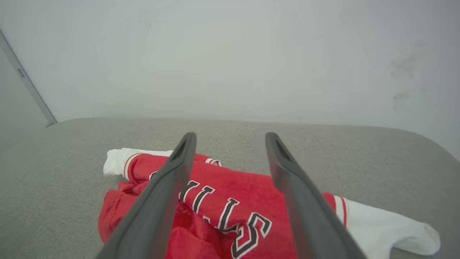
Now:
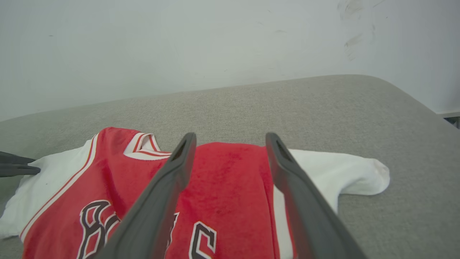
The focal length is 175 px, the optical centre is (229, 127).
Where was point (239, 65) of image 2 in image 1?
[287, 102]
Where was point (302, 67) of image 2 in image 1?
[347, 113]
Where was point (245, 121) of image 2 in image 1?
[300, 162]
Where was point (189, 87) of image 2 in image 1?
[236, 114]
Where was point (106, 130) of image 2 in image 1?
hidden
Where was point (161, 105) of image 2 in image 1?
[220, 133]
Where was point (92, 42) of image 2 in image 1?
[163, 66]
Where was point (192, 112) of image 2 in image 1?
[250, 145]
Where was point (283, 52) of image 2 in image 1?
[330, 97]
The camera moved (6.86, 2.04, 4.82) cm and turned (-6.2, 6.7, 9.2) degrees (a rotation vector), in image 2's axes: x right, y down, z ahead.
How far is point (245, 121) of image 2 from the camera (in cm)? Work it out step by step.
Same point in image 1: (300, 162)
Lens distortion: small
With the camera's turn undone = (300, 162) rotated by (6.2, -6.7, -9.2) degrees = (279, 132)
Parallax in x = 279 − 245 = 34 px
Pixels from centre = 279 − 229 = 50 px
Depth = (focal length × move right − pixels from centre × move ahead) ÷ parallax = (175 × 6.86 − 50 × 4.82) ÷ 34 = (1200.5 − 241) ÷ 34 = 959.5 ÷ 34 = 28.2 cm
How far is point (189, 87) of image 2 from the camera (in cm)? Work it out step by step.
Same point in image 1: (236, 114)
Lens distortion: small
With the camera's turn undone = (236, 114) rotated by (6.2, -6.7, -9.2) degrees = (212, 95)
Parallax in x = 212 − 189 = 23 px
Pixels from centre = 212 − 229 = -17 px
Depth = (focal length × move right − pixels from centre × move ahead) ÷ parallax = (175 × 6.86 − (-17) × 4.82) ÷ 23 = (1200.5 − (-81.94)) ÷ 23 = 1282.44 ÷ 23 = 55.8 cm
